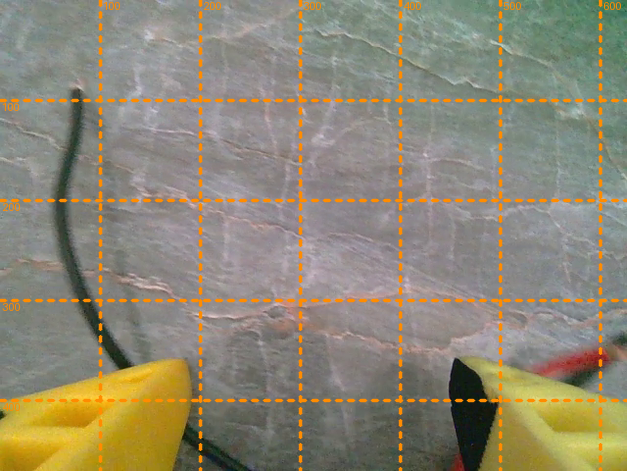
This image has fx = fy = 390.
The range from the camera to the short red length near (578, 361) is 11.2 cm.
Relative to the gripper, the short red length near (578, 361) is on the right.
